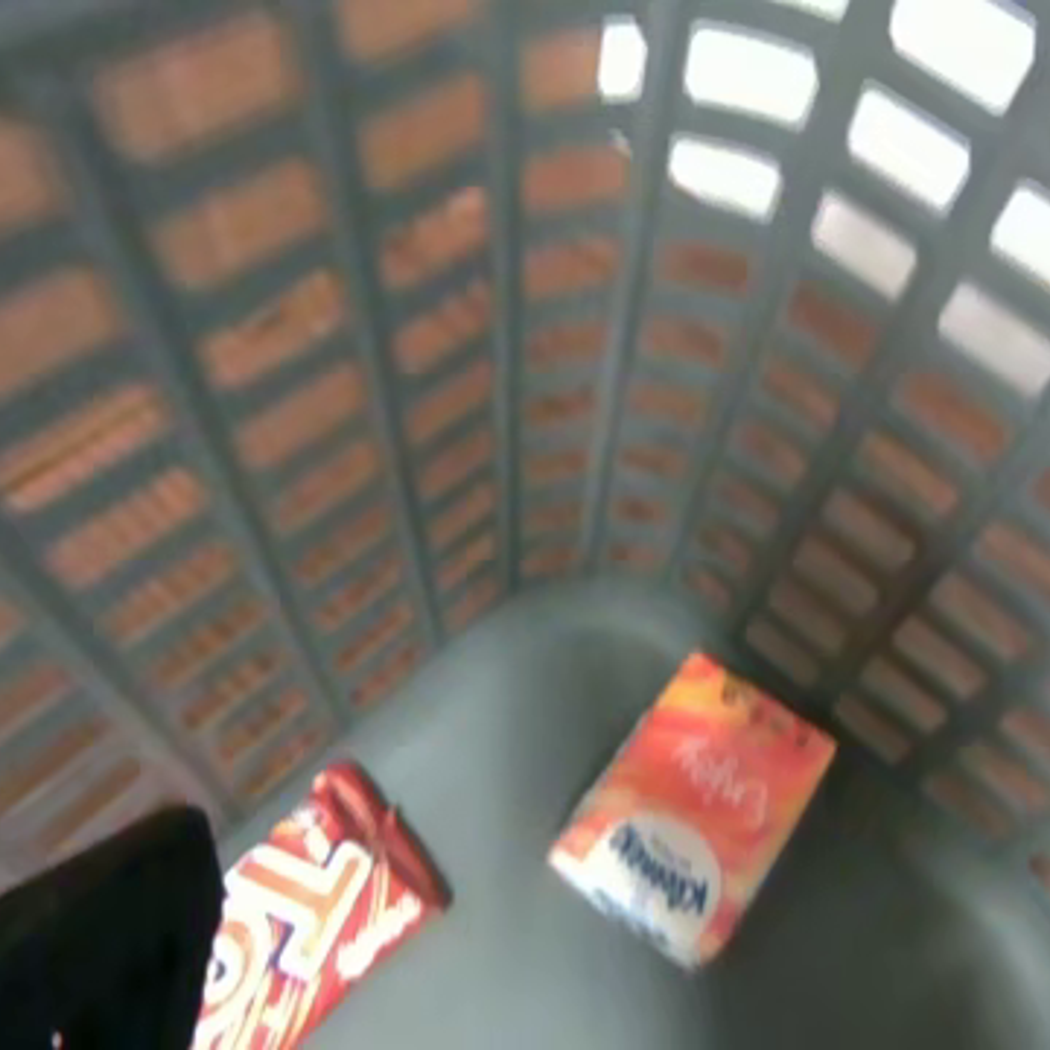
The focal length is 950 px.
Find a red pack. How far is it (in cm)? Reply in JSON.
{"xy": [319, 893], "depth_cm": 25.8}
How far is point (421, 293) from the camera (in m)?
0.189
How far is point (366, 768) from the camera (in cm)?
28.4
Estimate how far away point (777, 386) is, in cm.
23.5
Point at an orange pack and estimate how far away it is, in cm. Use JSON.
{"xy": [692, 803], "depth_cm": 27.4}
